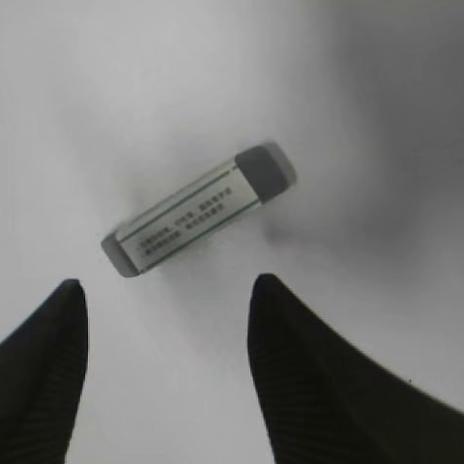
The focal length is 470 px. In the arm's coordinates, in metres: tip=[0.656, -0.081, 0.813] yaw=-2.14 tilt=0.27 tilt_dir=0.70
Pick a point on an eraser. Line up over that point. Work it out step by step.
Eraser: at (199, 210)
Spot straight below the gripper: (198, 249)
Offset right in the picture ~ 0.001 m
Offset up in the picture ~ 0.016 m
Picture right, in the arm's axes = (cos(yaw), sin(yaw)) = (cos(-2.14), sin(-2.14)) = (-0.539, -0.842)
Picture up, in the arm's axes = (-sin(yaw), cos(yaw)) = (0.842, -0.539)
Move = offset right * picture right + offset up * picture up = 0.001 * (-0.539, -0.842) + 0.016 * (0.842, -0.539) = (0.013, -0.009) m
New position = tip + move = (0.656, -0.081) + (0.013, -0.009) = (0.669, -0.090) m
Distance to move = sqrt(0.013**2 + (-0.009)**2) = 0.016 m
Lined up already (within 0.02 m)? 0.016 < 0.02, so yes
